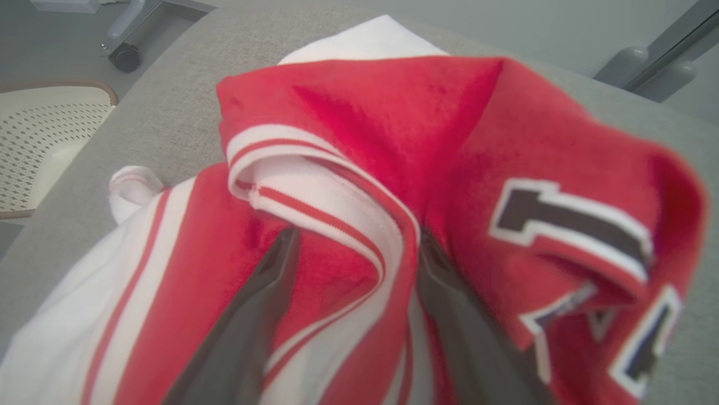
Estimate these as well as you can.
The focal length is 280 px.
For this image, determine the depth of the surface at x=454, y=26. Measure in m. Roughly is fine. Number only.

0.43

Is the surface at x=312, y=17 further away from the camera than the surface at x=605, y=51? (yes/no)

No.

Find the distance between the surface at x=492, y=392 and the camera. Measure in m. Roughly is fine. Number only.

0.05

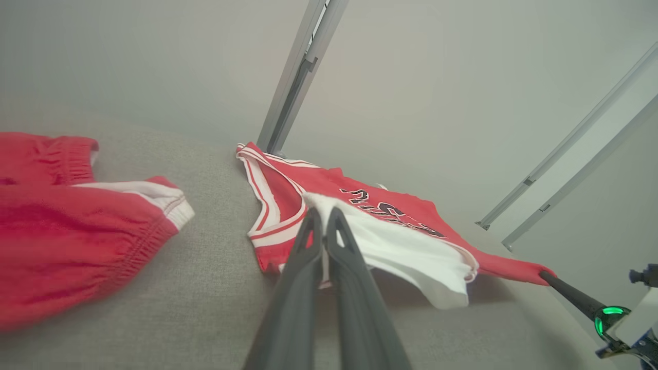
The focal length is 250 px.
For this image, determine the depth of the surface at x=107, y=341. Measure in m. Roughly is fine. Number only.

0.13

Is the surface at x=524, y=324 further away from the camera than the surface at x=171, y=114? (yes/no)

No.

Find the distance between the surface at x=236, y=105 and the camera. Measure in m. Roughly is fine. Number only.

0.59

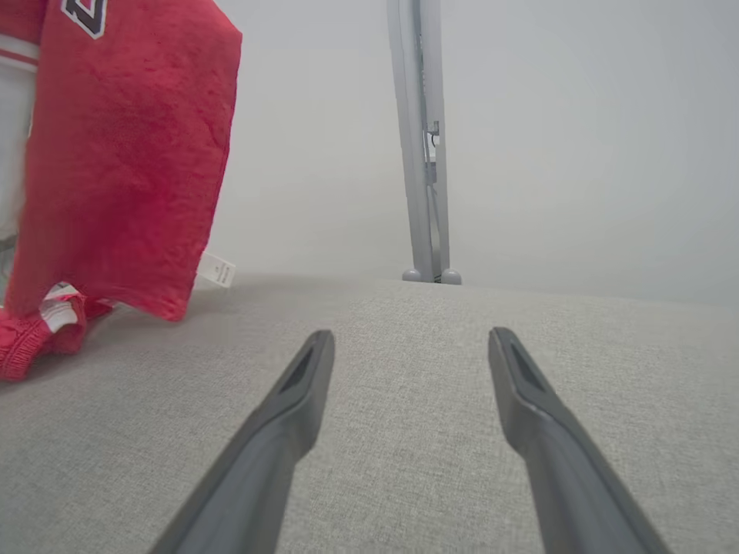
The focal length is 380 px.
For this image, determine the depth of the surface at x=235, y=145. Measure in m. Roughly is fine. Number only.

0.80

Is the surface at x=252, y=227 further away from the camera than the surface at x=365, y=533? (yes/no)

Yes.

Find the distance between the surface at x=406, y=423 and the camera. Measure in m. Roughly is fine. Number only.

0.22

